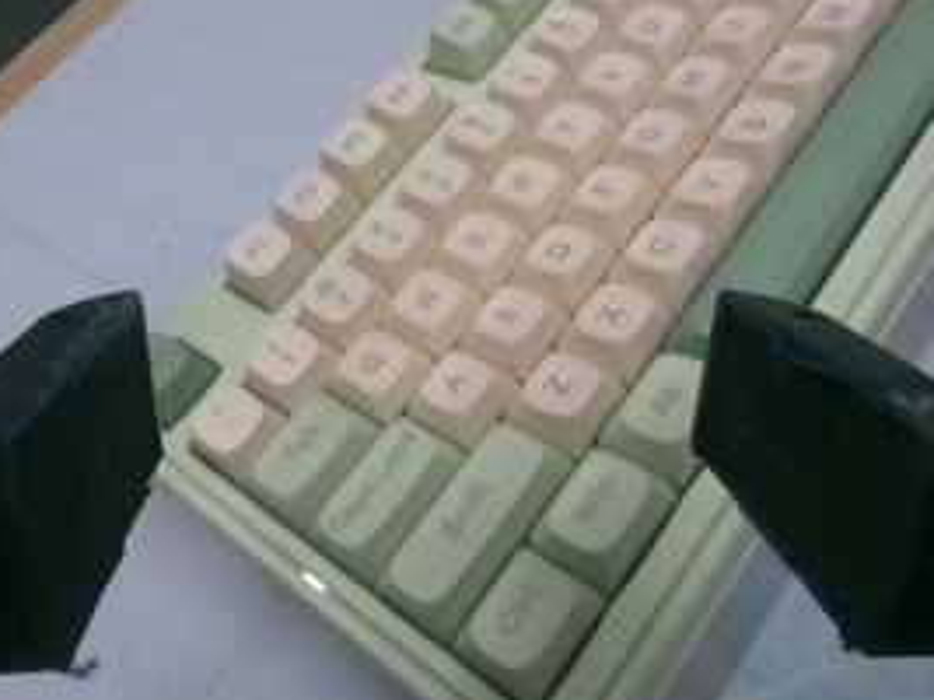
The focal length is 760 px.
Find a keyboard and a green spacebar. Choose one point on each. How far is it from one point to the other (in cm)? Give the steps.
Keyboard: at (648, 138), depth ≈ 17.1 cm
Green spacebar: at (788, 250), depth ≈ 14.7 cm
Gap across the image ≈ 3.5 cm
Depth gap = 17.1 − 14.7 = 2.4 cm
Straight-line distance = √(gap across the image² + depth gap²) = √(3.5² + 2.4²) = 4.2 cm
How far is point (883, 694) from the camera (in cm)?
12.8
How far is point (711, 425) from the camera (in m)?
0.099
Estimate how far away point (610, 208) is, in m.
0.164
